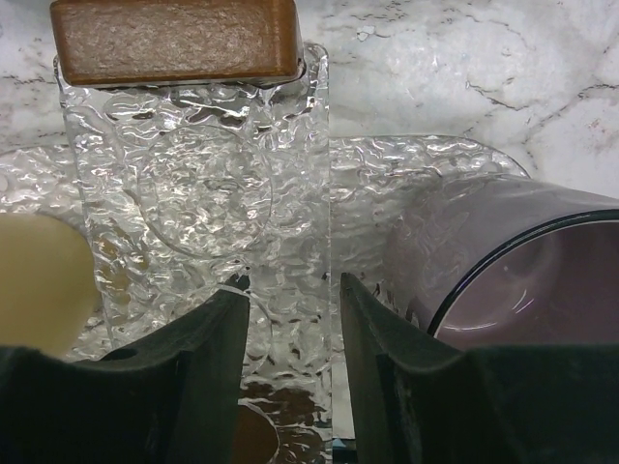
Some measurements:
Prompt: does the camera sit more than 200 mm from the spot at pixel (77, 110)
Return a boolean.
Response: false

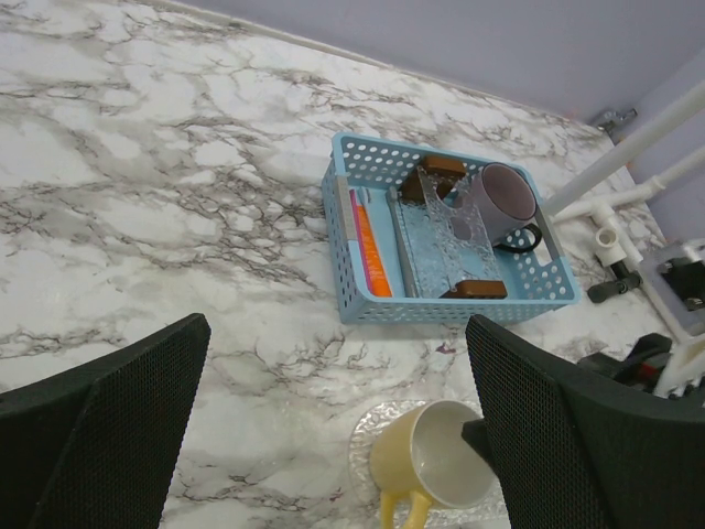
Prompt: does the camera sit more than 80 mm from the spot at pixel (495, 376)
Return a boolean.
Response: true

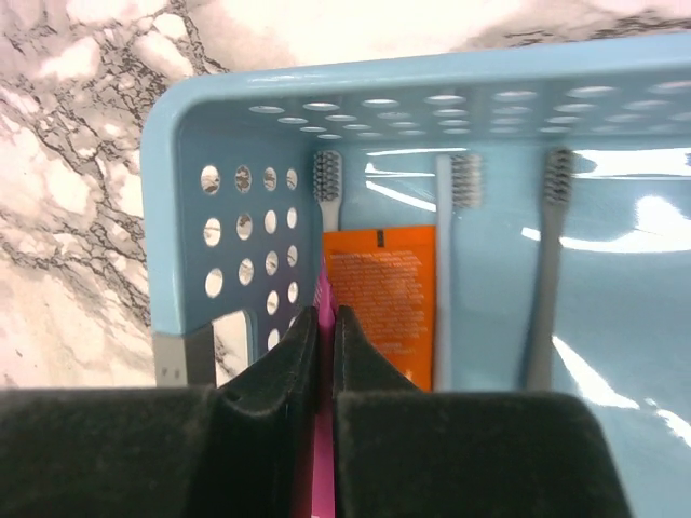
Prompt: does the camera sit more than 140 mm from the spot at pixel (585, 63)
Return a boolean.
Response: false

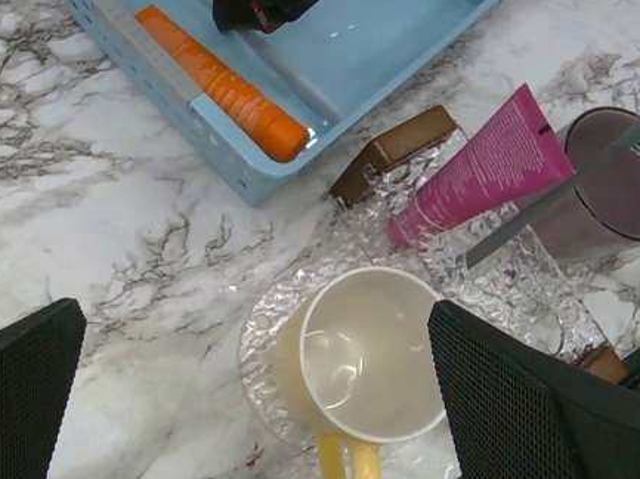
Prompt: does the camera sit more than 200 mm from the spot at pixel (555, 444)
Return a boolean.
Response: false

